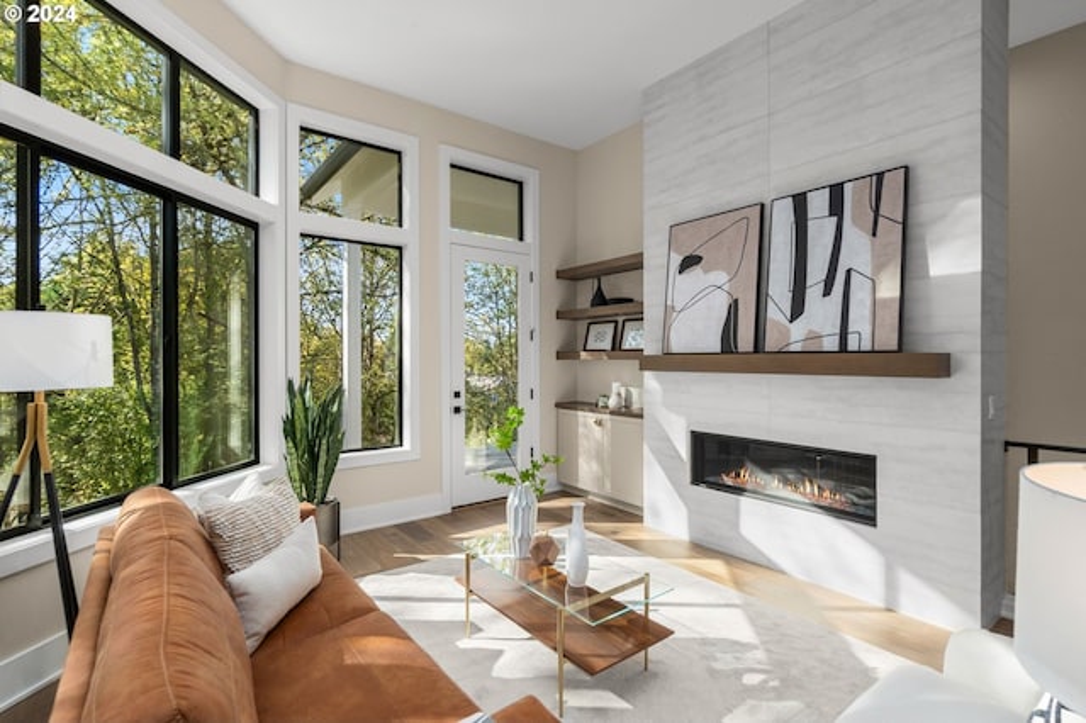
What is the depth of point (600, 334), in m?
5.082
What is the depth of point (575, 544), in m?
2.145
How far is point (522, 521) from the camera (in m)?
2.443
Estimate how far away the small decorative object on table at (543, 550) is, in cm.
235.4
